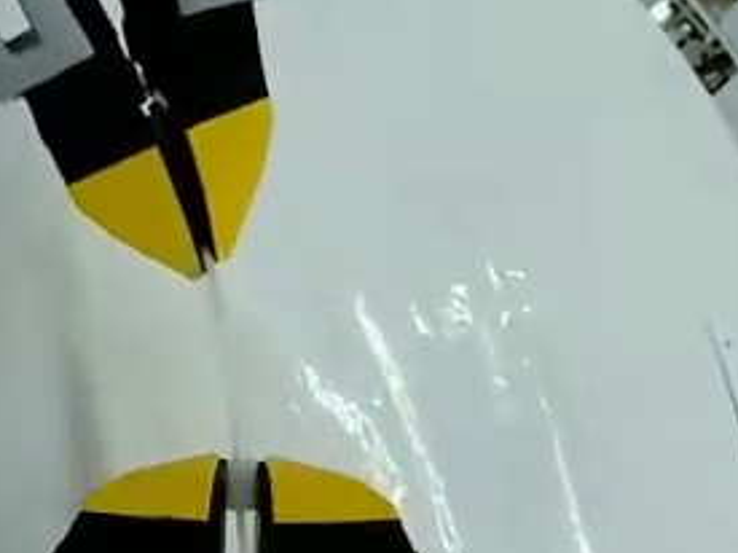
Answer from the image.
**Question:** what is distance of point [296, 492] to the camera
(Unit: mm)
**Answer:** Approximately 98 millimetres.

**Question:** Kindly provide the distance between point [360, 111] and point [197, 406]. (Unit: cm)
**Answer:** My estimate is 19.2 centimetres.

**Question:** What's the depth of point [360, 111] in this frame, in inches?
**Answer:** Roughly 12.1 inches.

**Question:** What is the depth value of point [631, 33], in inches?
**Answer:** 31.2 inches or so.

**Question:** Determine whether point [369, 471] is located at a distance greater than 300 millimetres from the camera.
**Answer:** No

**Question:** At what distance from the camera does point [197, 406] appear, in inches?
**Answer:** 7.4 inches from the camera.

